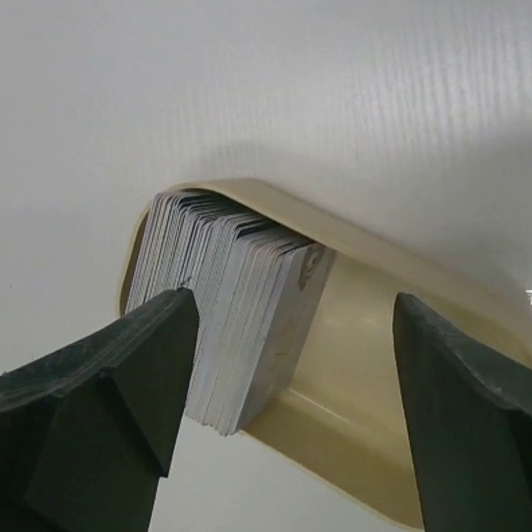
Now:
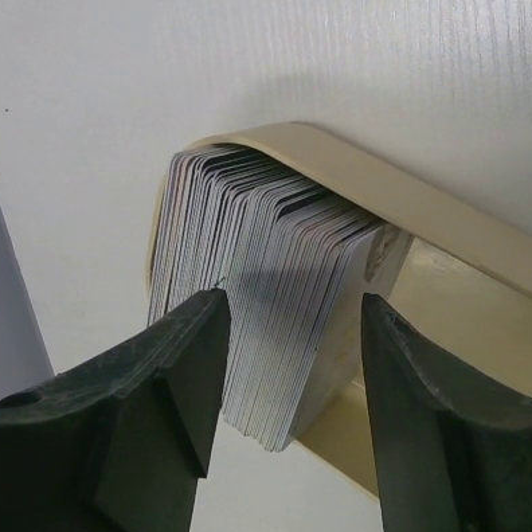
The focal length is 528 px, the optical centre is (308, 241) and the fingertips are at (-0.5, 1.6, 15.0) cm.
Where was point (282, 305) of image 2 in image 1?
[237, 307]
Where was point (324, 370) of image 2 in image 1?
[268, 365]
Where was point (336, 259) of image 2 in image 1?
[279, 267]
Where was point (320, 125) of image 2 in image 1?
[260, 180]
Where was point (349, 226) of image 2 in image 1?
[289, 244]
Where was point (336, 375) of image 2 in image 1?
[278, 370]
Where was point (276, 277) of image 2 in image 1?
[233, 283]
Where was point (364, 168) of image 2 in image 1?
[297, 208]
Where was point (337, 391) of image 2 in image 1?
[279, 384]
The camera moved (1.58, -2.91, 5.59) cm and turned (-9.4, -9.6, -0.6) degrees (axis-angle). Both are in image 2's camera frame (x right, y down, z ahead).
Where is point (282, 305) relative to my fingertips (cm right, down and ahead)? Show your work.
In image 1: (237, 307)
Lens distortion: small
Without the rotation = (237, 307) rotated by (9.4, 9.6, 0.6) degrees = (326, 219)
Parallax in y = 219 - 305 = -86 px
Pixels from centre = 219 - 241 = -22 px
Depth = (focal length * move down - pixels from centre * move ahead) / parallax = (528 * (-2.91) - (-22) * 5.59) / (-86) = (-1536.48 - (-122.98)) / (-86) = -1413.5 / (-86) = 16.4 cm
Right of the camera = (x - centre x) * depth / focal length = (282 - 308) * 16.4 / 528 = -0.8 cm
Down from the camera = (y - centre y) * depth / focal length = (305 - 241) * 16.4 / 528 = 2.0 cm
From the fingertips = (right, down, depth) - fingertips = (-0.8, 2.0, 16.4) - (-0.5, 1.6, 15.0) = (-0.3, 0.4, 1.4) cm
Would the fingertips close on that exact spot? maybe
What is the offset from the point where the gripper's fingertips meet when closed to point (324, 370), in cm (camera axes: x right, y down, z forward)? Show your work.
In image 1: (268, 365)
Lens distortion: small
Without the rotation = (268, 365) rotated by (9.4, 9.6, 0.6) degrees = (356, 276)
Parallax in y = 276 - 370 = -94 px
Pixels from centre = 276 - 241 = 35 px
Depth = (focal length * move down - pixels from centre * move ahead) / parallax = (528 * (-2.91) - 35 * 5.59) / (-94) = (-1536.48 - 195.65) / (-94) = -1732.13 / (-94) = 18.4 cm
Right of the camera = (x - centre x) * depth / focal length = (324 - 308) * 18.4 / 528 = 0.6 cm
Down from the camera = (y - centre y) * depth / focal length = (370 - 241) * 18.4 / 528 = 4.5 cm
From the fingertips = (right, down, depth) - fingertips = (0.6, 4.5, 18.4) - (-0.5, 1.6, 15.0) = (1.1, 2.9, 3.4) cm
Would the fingertips close on that exact spot? no
